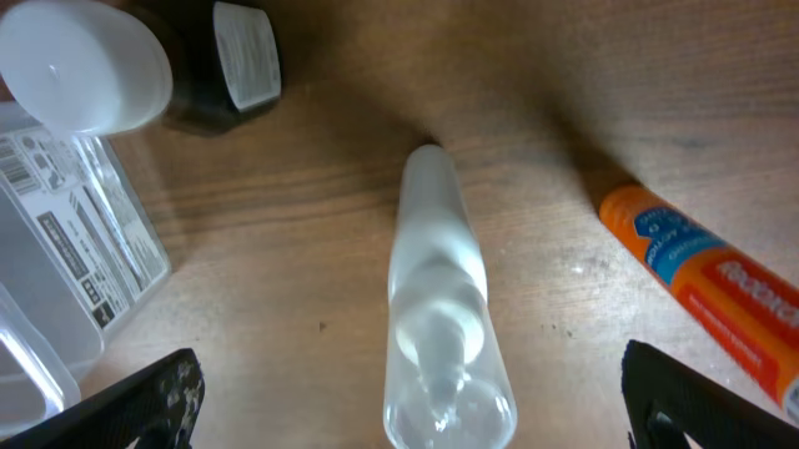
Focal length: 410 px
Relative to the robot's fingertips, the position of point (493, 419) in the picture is lower.
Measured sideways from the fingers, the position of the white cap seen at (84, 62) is 0.068 m left.
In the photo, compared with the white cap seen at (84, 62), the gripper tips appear lower.
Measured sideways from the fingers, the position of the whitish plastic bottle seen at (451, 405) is 0.012 m right.
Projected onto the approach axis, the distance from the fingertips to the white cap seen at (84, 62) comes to 0.022 m.
